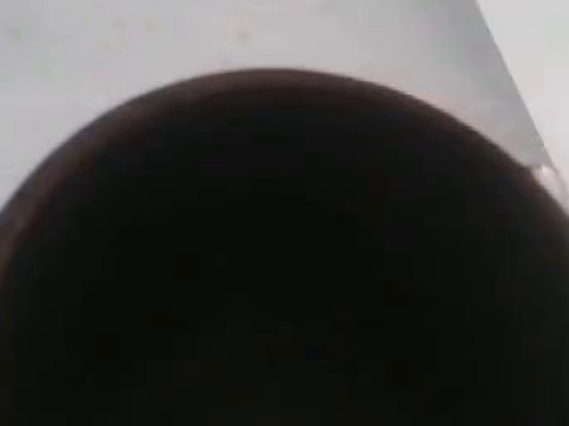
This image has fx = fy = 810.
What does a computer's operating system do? It manages the computer's hardware and lets other programs run on it.
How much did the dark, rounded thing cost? Can't tell from the photo
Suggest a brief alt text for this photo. Dark rounded shape against a pale background
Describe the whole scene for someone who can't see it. A very dark, rounded shape with a brownish, blurry edge fills most of the view. Behind it is a pale grey and white background, with a slanted edge near the upper right and a small bright spot by the dark shape's right side.
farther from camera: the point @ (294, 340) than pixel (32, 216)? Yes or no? Yes.
